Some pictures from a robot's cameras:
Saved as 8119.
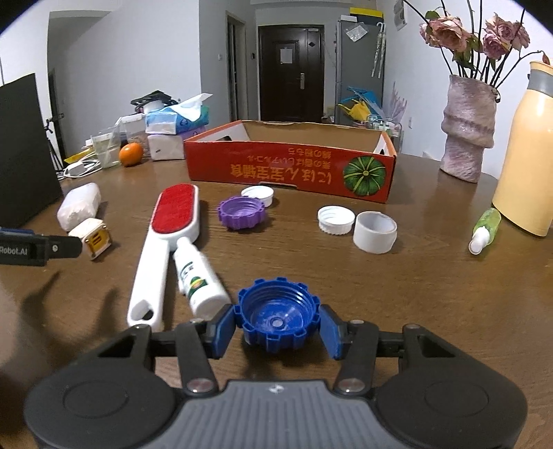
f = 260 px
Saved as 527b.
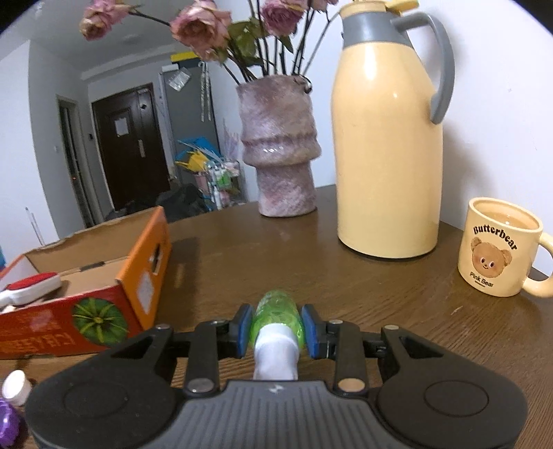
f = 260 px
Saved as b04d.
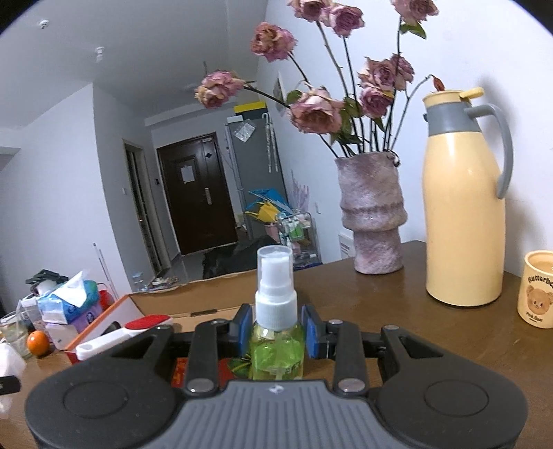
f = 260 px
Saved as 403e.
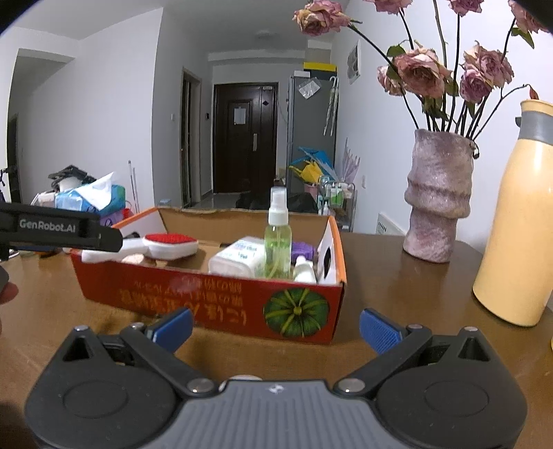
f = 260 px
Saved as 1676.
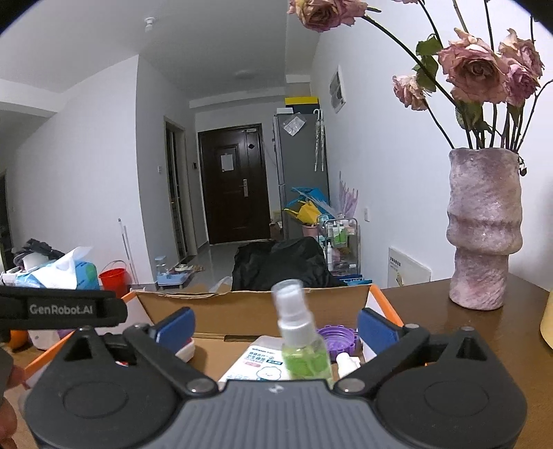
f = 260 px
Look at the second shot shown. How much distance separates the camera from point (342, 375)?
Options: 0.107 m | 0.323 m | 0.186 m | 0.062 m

0.062 m

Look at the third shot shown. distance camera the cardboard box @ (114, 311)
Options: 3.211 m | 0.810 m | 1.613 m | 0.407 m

0.407 m

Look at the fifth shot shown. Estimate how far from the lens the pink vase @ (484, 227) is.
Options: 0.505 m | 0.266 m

0.266 m

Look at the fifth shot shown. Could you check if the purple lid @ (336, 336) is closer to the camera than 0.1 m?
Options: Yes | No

No

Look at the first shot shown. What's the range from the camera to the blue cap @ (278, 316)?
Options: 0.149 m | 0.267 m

0.149 m

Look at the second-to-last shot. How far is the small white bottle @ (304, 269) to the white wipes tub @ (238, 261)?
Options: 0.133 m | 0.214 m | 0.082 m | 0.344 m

0.082 m

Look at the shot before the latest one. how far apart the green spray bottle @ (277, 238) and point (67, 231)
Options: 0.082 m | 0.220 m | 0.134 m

0.220 m

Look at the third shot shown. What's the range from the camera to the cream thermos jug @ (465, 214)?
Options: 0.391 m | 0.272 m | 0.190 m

0.272 m

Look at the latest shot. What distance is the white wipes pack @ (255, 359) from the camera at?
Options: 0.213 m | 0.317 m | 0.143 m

0.213 m

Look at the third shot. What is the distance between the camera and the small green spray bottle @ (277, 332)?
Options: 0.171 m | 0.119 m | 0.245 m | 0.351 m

0.119 m

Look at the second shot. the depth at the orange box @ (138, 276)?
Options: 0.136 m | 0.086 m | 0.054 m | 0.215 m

0.215 m

